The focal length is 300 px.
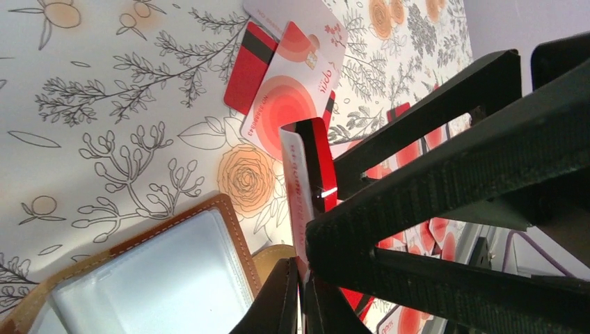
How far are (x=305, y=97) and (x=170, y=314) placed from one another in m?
0.145

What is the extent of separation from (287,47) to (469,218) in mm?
141

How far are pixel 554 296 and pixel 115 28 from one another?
16.5 cm

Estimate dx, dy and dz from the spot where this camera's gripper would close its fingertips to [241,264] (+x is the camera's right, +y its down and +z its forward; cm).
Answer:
(-3.1, 1.7, 6.1)

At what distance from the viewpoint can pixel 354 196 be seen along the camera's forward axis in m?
0.068

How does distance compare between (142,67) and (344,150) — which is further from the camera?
(344,150)

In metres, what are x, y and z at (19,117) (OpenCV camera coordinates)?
(-0.094, -0.017, 0.101)

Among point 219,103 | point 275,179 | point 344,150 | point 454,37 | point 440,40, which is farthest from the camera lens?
point 454,37

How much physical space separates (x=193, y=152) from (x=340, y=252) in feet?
0.332

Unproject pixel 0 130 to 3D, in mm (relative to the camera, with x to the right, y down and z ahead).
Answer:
(-97, -12, 98)

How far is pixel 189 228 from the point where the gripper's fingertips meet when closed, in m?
0.062

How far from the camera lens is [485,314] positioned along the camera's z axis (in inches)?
2.39

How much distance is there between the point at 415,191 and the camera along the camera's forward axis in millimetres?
59

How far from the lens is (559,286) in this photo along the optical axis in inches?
2.52

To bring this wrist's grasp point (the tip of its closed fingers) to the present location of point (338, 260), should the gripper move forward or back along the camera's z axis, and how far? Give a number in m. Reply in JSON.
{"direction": "back", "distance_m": 0.026}

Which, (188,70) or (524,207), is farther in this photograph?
(188,70)

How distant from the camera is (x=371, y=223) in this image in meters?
0.064

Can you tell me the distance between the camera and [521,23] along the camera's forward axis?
0.487 m

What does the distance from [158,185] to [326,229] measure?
9.5 centimetres

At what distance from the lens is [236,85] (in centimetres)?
16.4

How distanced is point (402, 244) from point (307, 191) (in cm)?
23.3

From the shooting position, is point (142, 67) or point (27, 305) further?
point (142, 67)

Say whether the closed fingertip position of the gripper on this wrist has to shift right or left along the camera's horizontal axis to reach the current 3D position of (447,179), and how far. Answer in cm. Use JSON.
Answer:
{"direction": "right", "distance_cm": 2.7}

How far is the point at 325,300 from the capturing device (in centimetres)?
6.5

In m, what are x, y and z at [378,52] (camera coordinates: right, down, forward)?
(0.075, -0.104, 0.276)

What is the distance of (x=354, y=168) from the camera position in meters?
0.117

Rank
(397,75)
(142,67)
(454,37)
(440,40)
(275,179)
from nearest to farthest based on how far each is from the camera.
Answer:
(142,67)
(275,179)
(397,75)
(440,40)
(454,37)
